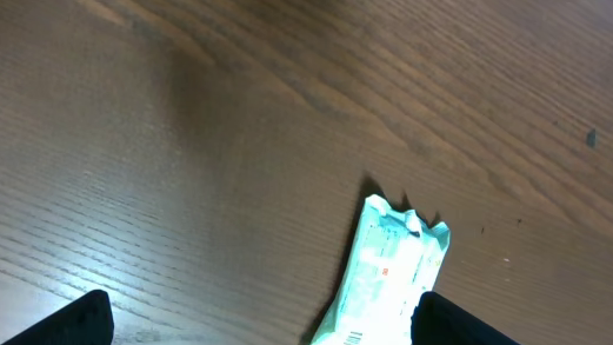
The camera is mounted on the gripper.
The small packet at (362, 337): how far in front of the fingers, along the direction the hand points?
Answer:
12.6 centimeters
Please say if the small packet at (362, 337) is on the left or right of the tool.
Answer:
Right
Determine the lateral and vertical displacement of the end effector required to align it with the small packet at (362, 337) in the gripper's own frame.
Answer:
Right 7.5 centimeters and down 15.3 centimeters
